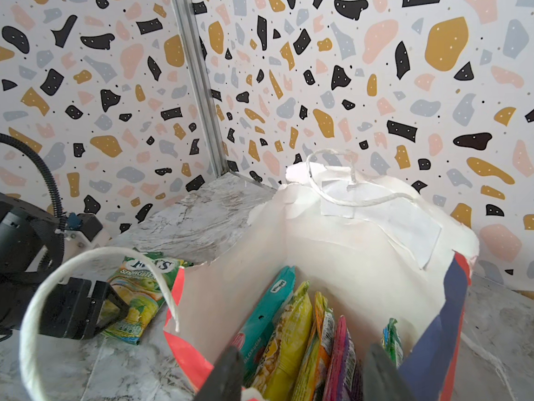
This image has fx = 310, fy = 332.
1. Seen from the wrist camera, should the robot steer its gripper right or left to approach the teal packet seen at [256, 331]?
left
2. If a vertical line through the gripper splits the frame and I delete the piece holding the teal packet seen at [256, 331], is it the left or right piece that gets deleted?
left
